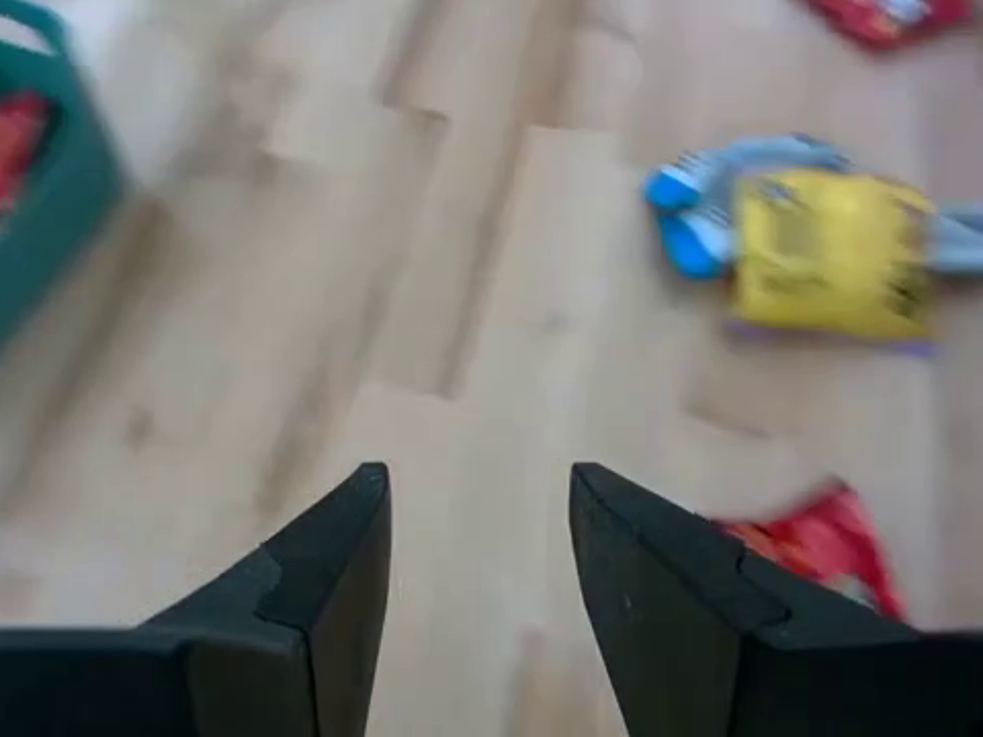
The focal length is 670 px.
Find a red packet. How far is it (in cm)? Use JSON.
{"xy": [818, 541], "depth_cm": 21.8}
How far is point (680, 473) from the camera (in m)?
0.250
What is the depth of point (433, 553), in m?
0.246
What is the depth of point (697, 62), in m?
0.344
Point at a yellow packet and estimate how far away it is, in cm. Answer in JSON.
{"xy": [832, 277], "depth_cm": 25.1}
